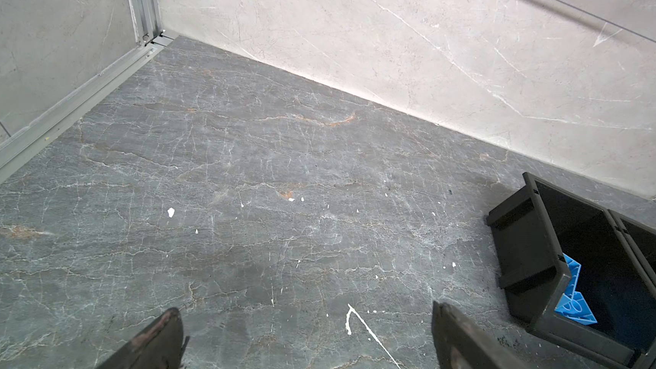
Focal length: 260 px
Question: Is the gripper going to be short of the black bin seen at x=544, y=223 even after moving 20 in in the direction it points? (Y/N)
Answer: N

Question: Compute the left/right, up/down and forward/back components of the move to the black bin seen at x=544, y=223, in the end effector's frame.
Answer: right 26.5 cm / down 8.1 cm / forward 17.2 cm

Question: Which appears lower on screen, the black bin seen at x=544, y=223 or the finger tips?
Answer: the finger tips

